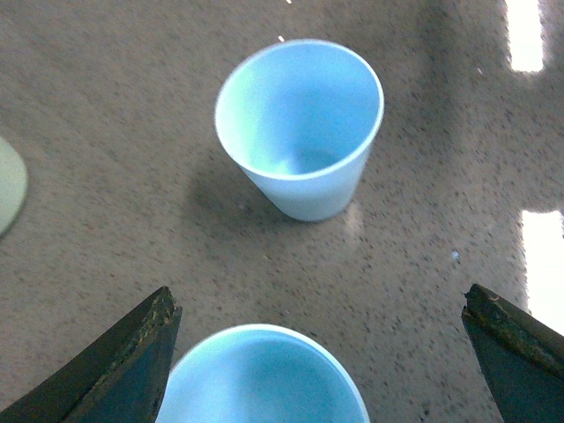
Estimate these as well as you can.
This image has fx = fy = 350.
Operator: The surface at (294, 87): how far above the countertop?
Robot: About 6.4 centimeters.
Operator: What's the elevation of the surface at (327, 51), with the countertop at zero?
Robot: About 8.5 centimeters.
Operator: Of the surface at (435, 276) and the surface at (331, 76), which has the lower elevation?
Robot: The surface at (435, 276).
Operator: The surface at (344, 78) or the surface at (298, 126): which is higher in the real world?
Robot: The surface at (344, 78).
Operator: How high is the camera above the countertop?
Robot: About 21.4 centimeters.
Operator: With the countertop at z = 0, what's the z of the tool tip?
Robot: About 11.2 centimeters.
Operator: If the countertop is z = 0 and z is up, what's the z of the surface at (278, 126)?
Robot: About 3.8 centimeters.
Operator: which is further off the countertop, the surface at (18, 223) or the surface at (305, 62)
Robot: The surface at (305, 62).
